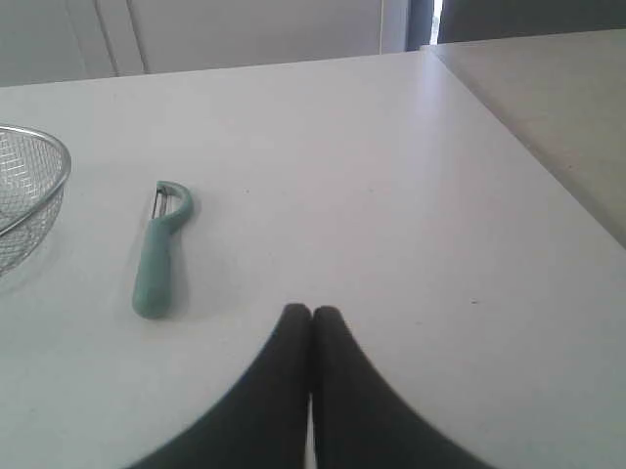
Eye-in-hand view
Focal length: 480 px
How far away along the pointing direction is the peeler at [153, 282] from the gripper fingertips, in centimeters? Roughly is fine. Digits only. 19
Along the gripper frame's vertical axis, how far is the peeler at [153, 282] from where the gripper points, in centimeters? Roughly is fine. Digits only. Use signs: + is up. -9
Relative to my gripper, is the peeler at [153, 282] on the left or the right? left
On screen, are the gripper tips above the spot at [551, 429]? yes
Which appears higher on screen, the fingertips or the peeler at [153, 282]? the peeler at [153, 282]
